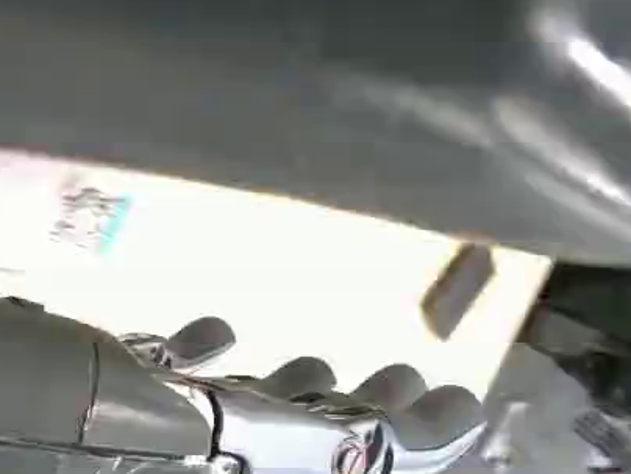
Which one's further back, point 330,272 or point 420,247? point 420,247
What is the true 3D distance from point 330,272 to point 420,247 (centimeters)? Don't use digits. ten centimetres
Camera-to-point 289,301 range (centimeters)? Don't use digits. forty centimetres
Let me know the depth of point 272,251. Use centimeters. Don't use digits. thirty-seven centimetres
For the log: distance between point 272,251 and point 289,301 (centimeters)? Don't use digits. five centimetres
